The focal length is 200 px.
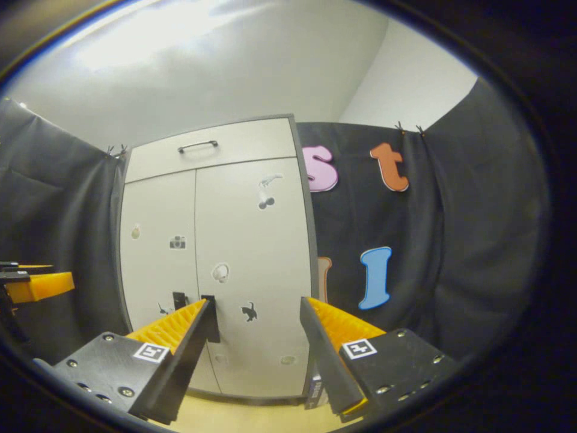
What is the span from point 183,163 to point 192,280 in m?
0.34

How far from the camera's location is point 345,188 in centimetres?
78.6

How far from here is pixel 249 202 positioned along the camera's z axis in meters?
0.41

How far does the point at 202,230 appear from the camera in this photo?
1.280 ft

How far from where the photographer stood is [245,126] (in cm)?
48.4

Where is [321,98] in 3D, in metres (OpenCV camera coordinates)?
(0.573, -1.941, 2.341)

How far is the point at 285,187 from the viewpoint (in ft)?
1.40

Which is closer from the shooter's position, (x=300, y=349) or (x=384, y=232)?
(x=300, y=349)

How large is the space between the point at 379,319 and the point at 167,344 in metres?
0.91

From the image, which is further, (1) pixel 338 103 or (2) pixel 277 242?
(1) pixel 338 103

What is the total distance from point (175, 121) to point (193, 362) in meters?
2.91

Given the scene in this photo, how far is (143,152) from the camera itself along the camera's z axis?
17.51 inches

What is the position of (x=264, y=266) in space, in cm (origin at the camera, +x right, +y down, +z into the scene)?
(-4.6, 11.6, 38.0)

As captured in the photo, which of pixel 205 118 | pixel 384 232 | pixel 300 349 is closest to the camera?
pixel 300 349

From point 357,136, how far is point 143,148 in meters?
0.95

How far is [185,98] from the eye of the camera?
1.67 m

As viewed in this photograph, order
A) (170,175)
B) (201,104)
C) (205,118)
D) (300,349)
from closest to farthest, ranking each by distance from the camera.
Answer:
1. (300,349)
2. (170,175)
3. (201,104)
4. (205,118)

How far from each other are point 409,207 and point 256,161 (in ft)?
2.38

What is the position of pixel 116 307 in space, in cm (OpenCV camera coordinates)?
(-74.3, 47.0, 51.0)

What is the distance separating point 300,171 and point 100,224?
2.683ft

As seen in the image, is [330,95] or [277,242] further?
[330,95]

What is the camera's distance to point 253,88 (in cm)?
189.4

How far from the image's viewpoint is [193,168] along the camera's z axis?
0.43 metres
